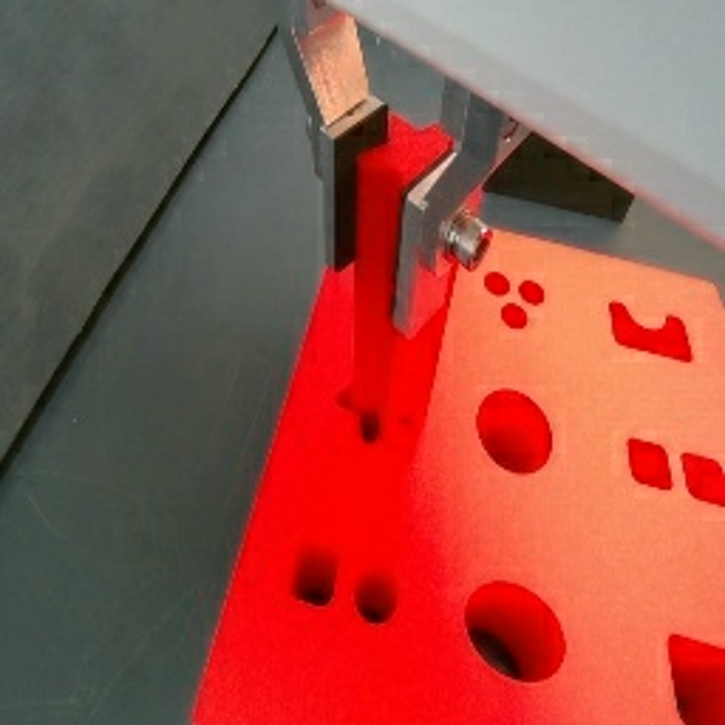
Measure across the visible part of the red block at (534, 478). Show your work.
Real size: about 20.9 cm
Opposite edges: (264, 478), (715, 478)
Size in the image = 715 - 264 = 451 px
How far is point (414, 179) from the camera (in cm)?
12.4
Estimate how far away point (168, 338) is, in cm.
29.1
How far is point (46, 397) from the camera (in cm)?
26.5
